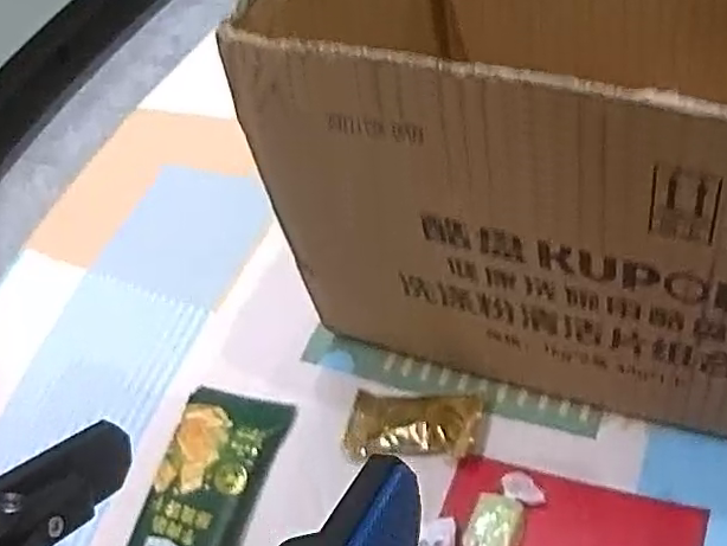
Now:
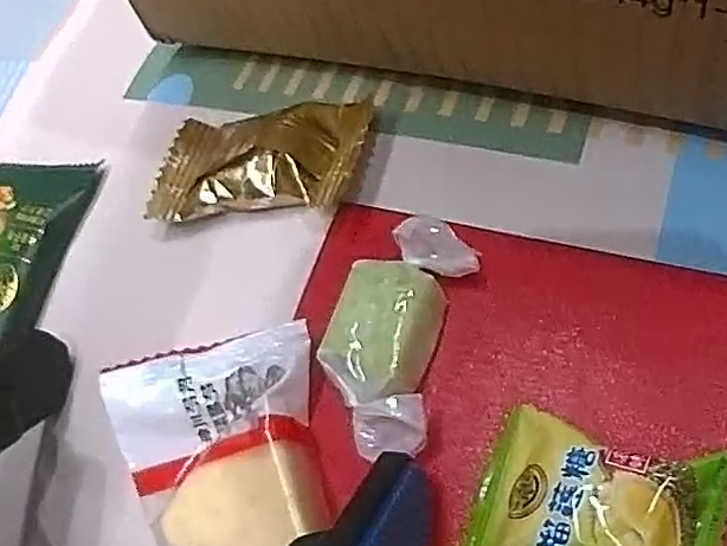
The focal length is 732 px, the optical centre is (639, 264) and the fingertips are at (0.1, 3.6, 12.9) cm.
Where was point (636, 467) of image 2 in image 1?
out of view
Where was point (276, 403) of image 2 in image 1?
out of view
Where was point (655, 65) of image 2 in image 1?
[639, 397]
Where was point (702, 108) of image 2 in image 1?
[664, 414]
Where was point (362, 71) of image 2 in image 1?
[468, 373]
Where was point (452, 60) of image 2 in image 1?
[528, 380]
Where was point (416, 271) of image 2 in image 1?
[513, 501]
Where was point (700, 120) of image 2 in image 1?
[663, 418]
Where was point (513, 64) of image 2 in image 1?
[562, 386]
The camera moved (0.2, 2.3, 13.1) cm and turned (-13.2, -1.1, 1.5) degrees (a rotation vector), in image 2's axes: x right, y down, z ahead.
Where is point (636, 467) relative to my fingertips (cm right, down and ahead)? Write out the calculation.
In image 1: out of view, so can't triangulate
Depth ≈ 10.6 cm
Right of the camera = (x - centre x) * depth / focal length = (636 - 639) * 10.6 / 732 = 0.0 cm
Down from the camera = (y - centre y) * depth / focal length = (467 - 264) * 10.6 / 732 = 2.9 cm
From the fingertips = (right, down, depth) - fingertips = (0.0, 2.9, 10.6) - (0.1, 3.6, 12.9) = (-0.1, -0.7, -2.3) cm
Between the fingers? maybe
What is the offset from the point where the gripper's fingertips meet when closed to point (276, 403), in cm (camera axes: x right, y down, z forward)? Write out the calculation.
In image 1: out of view, so can't triangulate
Depth ≈ 11.5 cm
Right of the camera ≈ -6.3 cm
Down from the camera ≈ 2.4 cm
From the fingertips = (right, down, depth) - fingertips = (-6.3, 2.4, 11.5) - (0.1, 3.6, 12.9) = (-6.4, -1.2, -1.4) cm
Between the fingers? no
